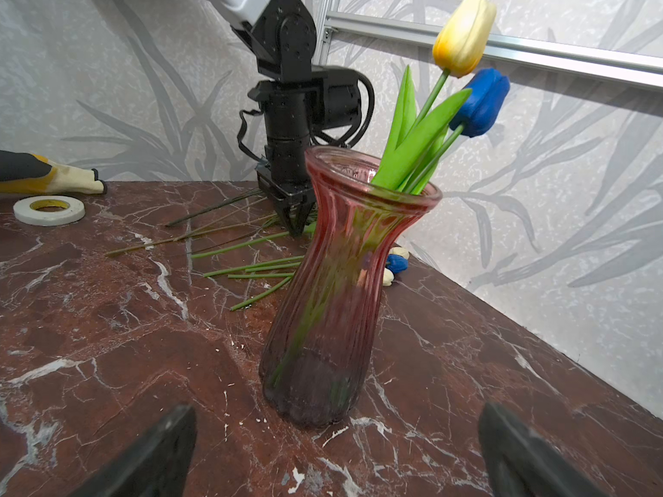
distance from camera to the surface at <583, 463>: 31.3 centimeters.
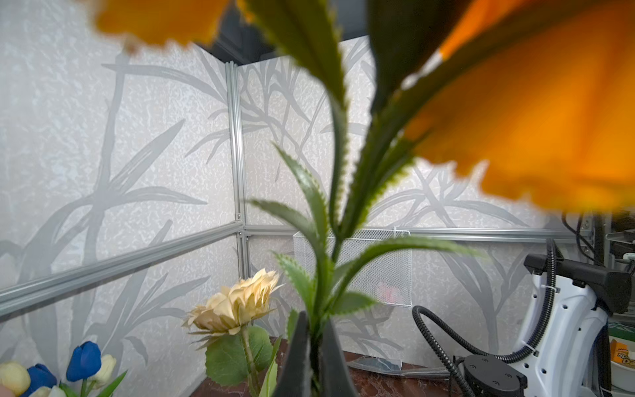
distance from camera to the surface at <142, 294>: 53.9 centimeters.
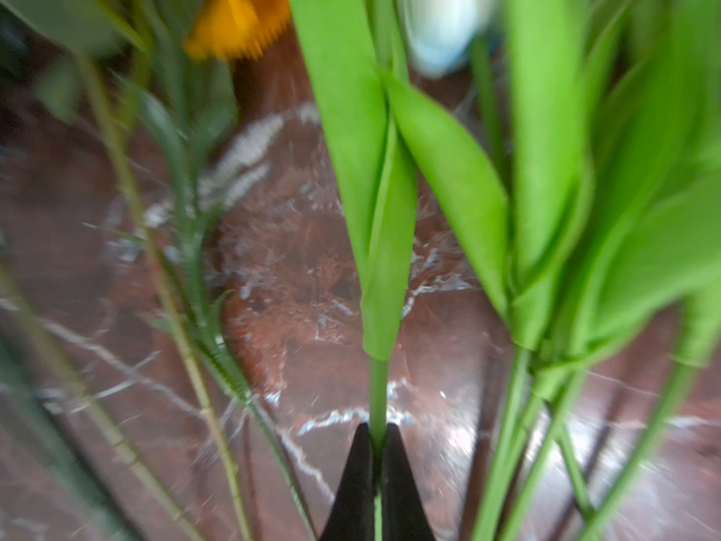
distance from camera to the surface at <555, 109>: 6.8 centimeters.
